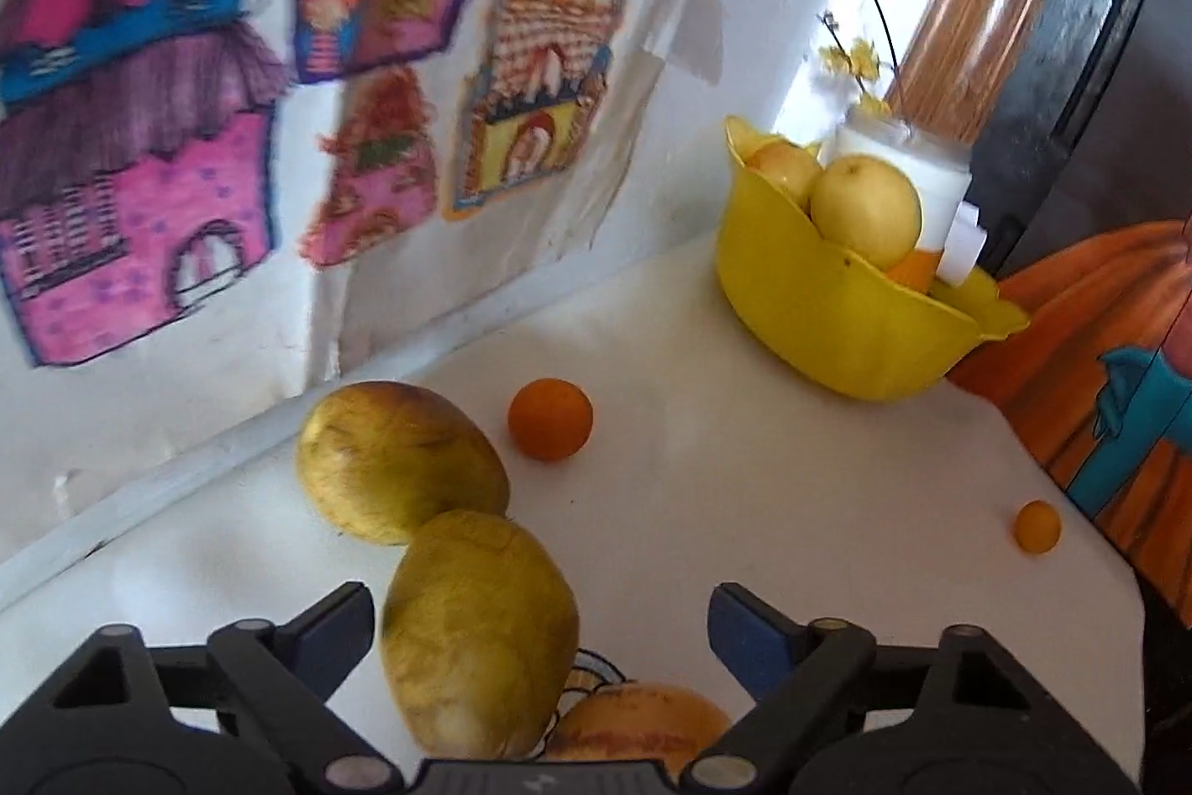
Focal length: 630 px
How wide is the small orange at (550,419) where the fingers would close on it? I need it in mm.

roughly 33 mm

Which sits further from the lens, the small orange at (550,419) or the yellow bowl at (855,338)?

the yellow bowl

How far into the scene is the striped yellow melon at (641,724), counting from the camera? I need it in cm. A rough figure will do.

roughly 14 cm

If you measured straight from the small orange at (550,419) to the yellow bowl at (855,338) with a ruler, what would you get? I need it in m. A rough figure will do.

roughly 0.17 m

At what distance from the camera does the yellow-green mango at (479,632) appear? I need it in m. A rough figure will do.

roughly 0.14 m

